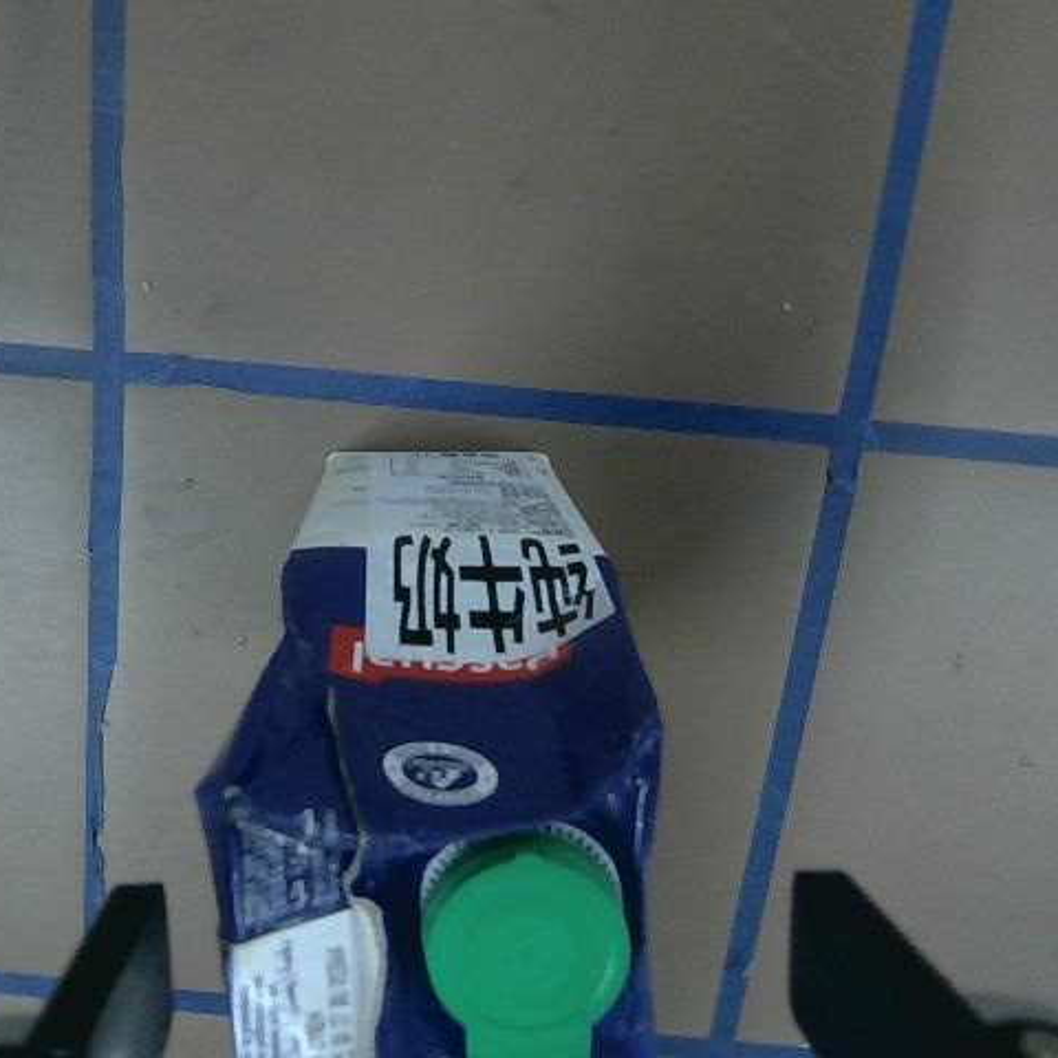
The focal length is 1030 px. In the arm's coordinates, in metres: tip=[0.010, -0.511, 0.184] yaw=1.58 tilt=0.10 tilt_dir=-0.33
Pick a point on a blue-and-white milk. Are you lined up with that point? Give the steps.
Blue-and-white milk: pixel (459, 640)
Spot straight below the gripper: (472, 898)
Error right in the image ≈ 0.000 m
Error up in the image ≈ 0.028 m
Image right, in the arm's axes = (cos(yaw), sin(yaw)) = (cos(1.58), sin(1.58)) = (-0.009, 1.000)
Image up, in the arm's axes = (-sin(yaw), cos(yaw)) = (-1.000, -0.009)
Move = error right · image right + error up · image up = 0.000 · (-0.009, 1.000) + 0.028 · (-1.000, -0.009) = (-0.028, 0.000) m
Target = tip + move = (0.010, -0.511) + (-0.028, 0.000) = (-0.018, -0.511) m
Length of the move = √((-0.028)² + 0.000²) = 0.028 m
Lined up (within 0.02 m)? 0.028 ≥ 0.02, so no
